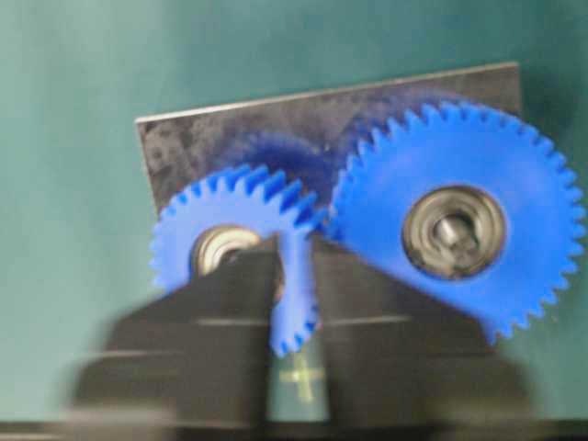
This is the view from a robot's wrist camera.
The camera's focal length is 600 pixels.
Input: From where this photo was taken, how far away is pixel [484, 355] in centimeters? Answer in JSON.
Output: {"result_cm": 8.2}
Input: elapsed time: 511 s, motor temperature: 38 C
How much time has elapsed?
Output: The elapsed time is 511 seconds.
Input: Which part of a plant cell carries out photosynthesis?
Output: The chloroplast
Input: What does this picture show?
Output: Two blue gears of different sizes sit on a dark metal plate on a green surface, with blurry dark gripper fingers in front.
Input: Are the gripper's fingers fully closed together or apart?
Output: Slightly apart
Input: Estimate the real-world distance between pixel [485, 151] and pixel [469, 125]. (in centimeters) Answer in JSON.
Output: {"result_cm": 1.0}
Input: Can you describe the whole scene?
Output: A grey metal plate lies on a teal-green surface, with two blue toothed gears mounted on it, each with a metal centre. The dark fingers of a gripper reach in from the bottom and look blurry. A small yellow cross mark is visible on the surface between the fingers.
